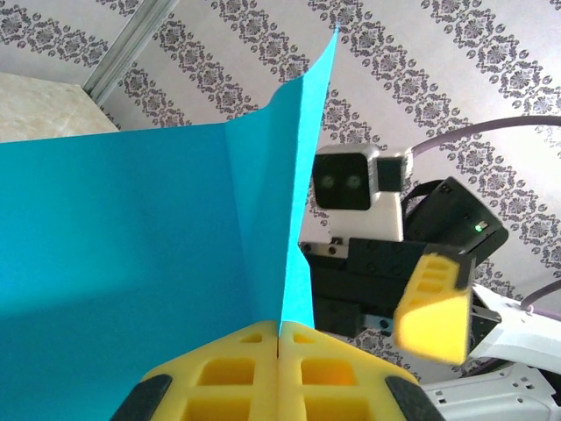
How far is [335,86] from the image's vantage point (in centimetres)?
67.2

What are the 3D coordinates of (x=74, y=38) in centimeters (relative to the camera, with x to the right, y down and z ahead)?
(-38.2, -33.4, 64.9)

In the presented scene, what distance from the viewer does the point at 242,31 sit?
69.3 centimetres

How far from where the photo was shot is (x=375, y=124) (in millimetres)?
668

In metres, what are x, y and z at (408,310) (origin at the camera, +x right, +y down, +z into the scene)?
(0.057, 0.041, 0.145)

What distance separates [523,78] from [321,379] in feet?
2.387

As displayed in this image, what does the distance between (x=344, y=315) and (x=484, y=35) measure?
61.8 centimetres

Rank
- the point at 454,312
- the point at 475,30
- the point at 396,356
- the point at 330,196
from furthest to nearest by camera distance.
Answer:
the point at 396,356
the point at 475,30
the point at 330,196
the point at 454,312

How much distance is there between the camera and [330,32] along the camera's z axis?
65.4 cm

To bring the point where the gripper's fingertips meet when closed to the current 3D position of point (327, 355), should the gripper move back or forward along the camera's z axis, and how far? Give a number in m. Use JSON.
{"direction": "back", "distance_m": 0.022}

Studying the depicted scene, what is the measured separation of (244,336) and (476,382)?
1.527 feet

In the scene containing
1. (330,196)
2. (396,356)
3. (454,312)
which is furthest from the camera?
(396,356)

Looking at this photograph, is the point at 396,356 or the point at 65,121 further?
the point at 396,356

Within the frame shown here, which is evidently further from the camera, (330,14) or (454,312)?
(330,14)

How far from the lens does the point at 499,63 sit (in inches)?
23.68

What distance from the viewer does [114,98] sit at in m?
0.790

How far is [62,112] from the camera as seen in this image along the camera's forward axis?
61.2cm

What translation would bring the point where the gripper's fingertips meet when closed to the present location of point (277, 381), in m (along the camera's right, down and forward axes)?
(0.000, -0.004, -0.031)

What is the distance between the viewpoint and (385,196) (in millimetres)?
221

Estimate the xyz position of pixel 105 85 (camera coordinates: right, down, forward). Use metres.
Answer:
(-0.382, -0.289, 0.773)

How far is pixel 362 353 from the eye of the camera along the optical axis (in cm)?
7.3

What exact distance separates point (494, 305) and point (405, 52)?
487 mm

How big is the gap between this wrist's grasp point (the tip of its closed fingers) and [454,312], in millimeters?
94

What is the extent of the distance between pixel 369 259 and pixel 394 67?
0.539 m

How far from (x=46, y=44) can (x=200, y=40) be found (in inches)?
11.07

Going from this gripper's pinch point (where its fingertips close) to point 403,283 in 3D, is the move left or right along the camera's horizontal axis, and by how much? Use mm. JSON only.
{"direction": "right", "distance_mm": 80}
